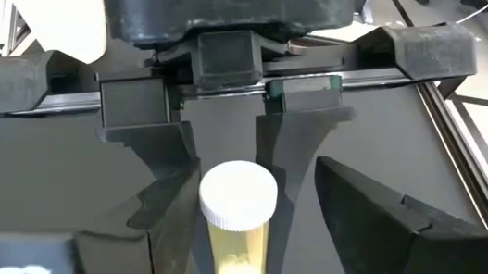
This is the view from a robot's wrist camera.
- How should the TCP move, along its own three axes, to reach the cap? Tell me briefly.
- Move 0.7 cm left, 0.3 cm down and 1.0 cm back.
